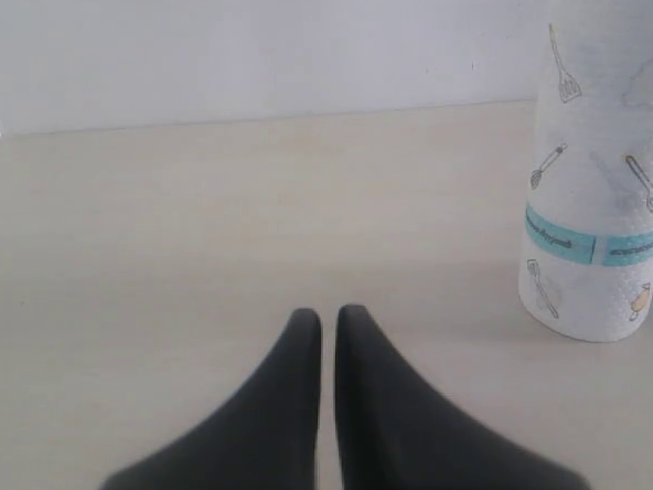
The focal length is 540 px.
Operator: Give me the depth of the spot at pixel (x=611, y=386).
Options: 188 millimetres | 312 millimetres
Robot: 312 millimetres
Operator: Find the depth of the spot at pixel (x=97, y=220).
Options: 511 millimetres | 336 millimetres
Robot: 511 millimetres
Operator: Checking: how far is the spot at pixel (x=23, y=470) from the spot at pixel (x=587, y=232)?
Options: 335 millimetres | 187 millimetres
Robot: 335 millimetres
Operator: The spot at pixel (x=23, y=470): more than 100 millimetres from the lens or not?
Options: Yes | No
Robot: Yes
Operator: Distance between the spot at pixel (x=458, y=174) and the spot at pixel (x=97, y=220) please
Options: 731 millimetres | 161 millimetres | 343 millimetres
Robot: 343 millimetres
